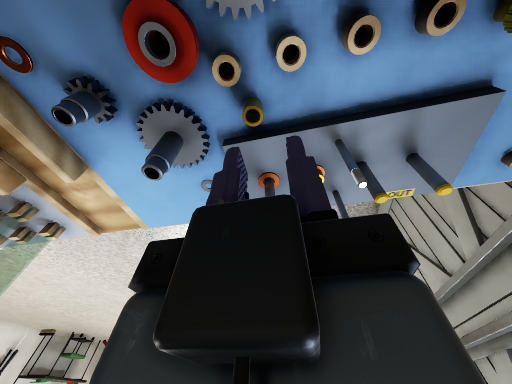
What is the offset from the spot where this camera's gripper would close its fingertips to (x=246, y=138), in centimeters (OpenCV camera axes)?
(-1.8, -3.1, 6.2)

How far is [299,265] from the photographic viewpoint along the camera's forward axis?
4.1 cm

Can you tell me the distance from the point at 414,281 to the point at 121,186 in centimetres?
32.9

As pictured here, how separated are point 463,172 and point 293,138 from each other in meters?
0.266

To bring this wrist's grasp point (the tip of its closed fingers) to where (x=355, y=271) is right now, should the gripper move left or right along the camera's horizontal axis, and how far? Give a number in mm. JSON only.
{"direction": "right", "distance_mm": 22}

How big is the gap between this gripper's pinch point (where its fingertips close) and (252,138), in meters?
0.068

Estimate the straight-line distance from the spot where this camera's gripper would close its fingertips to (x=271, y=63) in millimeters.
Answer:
91

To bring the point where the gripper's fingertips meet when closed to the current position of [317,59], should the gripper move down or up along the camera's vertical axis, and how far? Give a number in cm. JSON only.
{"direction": "up", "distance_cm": 8.9}

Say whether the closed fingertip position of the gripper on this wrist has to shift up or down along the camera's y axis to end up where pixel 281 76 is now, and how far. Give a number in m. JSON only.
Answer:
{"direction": "up", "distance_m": 0.080}

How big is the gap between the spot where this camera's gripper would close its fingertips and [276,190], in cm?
11.0

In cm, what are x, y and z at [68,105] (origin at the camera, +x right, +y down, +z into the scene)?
(-15.8, -7.3, 16.8)

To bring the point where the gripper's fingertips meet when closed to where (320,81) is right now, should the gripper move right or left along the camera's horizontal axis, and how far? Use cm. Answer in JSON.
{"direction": "right", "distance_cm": 5.3}

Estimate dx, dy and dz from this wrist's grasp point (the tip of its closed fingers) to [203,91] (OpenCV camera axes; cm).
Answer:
(-5.9, -7.1, 3.9)

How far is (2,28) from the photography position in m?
0.165

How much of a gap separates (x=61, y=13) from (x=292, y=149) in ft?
0.699

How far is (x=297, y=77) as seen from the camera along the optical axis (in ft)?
0.608

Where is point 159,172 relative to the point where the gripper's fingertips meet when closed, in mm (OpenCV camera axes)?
(-93, 10, 20)

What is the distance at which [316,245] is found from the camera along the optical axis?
2.60 inches

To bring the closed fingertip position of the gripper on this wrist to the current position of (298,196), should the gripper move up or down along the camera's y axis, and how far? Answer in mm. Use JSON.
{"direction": "down", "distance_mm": 29}

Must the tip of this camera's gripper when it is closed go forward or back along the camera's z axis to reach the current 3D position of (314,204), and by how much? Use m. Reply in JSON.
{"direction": "back", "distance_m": 0.065}
